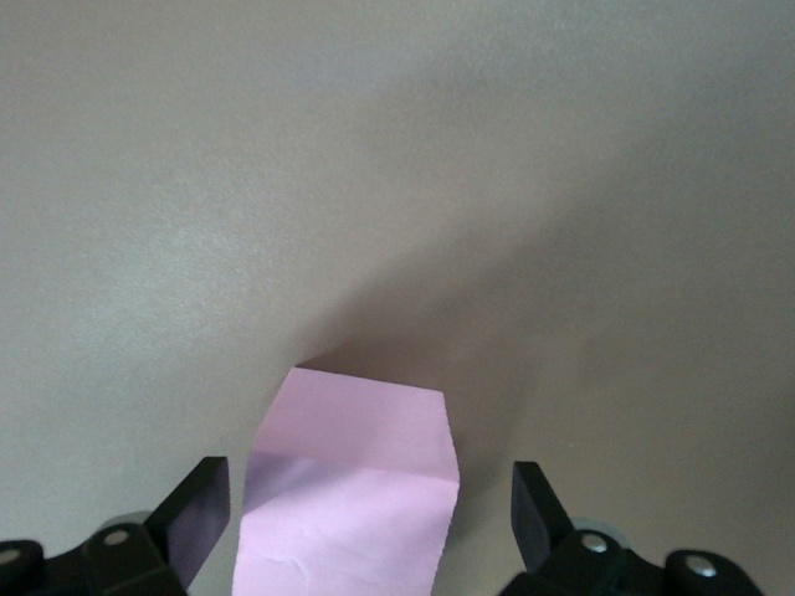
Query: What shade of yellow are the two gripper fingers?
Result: They're black, not yellow.
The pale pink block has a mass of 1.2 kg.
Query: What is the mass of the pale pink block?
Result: The pale pink block has a mass of 1.2 kg.
Query: How far apart are the jaw tips and the pale lilac-pink block near (355,497) in m?
Result: 0.027 m away.
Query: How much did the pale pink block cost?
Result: I can't tell its price from a photo.
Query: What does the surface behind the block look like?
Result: It's a plain, smooth grey-beige surface with a slight sheen.
